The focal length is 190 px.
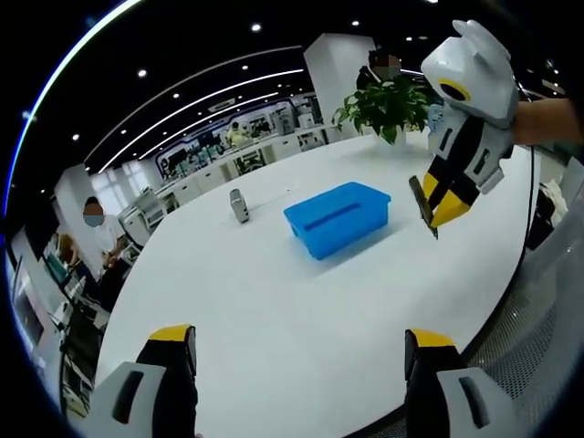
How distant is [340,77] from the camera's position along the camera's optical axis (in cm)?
216.8

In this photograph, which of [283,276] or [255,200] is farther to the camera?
[255,200]

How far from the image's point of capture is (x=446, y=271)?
211 millimetres

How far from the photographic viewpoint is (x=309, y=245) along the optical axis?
288 mm

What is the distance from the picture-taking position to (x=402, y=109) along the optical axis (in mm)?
489

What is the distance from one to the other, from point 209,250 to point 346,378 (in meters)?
0.411

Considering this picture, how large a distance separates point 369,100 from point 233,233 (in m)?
0.644

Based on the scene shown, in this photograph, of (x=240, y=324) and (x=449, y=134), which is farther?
(x=240, y=324)

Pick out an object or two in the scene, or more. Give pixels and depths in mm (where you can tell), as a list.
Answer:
- blue lidded container [338, 217]
- small grey metal block [237, 204]: 469 mm

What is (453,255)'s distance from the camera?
0.227 meters

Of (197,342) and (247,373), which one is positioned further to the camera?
(197,342)

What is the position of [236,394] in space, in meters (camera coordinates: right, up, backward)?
(-0.077, -0.181, -0.155)

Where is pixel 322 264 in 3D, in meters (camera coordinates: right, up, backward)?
(0.029, -0.043, -0.298)

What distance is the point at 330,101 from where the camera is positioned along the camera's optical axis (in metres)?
2.727

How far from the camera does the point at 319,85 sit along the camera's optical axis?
2.704 metres

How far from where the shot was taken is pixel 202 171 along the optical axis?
227.9cm

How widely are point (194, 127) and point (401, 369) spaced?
20.258 ft

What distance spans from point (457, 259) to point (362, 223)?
6.59 inches
